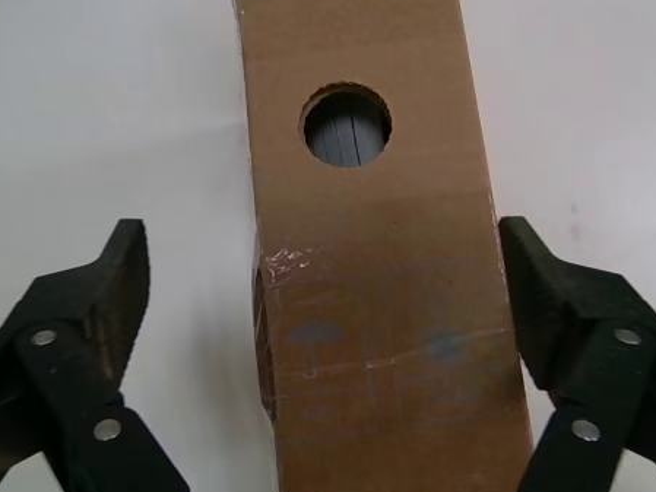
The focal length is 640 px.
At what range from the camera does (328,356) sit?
0.128 meters

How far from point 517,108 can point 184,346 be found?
244 millimetres

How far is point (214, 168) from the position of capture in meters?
0.372

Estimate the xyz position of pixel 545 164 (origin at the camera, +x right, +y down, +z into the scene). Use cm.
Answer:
(12.9, -4.9, 38.9)

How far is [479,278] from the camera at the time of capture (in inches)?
5.16

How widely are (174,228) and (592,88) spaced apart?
267mm

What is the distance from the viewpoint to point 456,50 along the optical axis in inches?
5.36

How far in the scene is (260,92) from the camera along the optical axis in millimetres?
133

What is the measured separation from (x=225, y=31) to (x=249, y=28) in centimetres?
26.8

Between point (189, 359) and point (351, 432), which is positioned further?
point (189, 359)

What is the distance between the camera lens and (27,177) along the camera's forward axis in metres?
0.367

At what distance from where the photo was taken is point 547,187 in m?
0.387

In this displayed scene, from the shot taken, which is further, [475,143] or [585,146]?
[585,146]

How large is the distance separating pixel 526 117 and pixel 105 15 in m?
0.267

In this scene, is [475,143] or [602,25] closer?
[475,143]

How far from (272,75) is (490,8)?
31.0cm

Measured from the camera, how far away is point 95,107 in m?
0.374

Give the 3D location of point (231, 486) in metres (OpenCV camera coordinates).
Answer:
(-0.053, 0.131, 0.348)

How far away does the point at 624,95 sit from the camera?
39.7 cm

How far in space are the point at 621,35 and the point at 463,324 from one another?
0.345m

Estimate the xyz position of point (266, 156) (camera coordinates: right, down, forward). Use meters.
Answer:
(-0.013, -0.019, 0.132)
